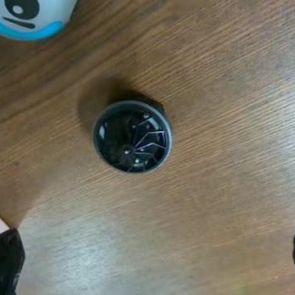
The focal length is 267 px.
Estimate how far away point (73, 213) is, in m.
0.240
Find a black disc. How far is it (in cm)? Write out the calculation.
Position in the image: (133, 137)
Edges: (98, 119), (168, 154)
Size in the image = √((168 - 98)² + (154 - 119)²) = 78 px
True size ≈ 5.1 cm
Distance from the camera = focal length · true size / size in the image = 267 · 5.1 / 78 = 17.5 cm
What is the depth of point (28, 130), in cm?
20.6
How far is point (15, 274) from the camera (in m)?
0.094
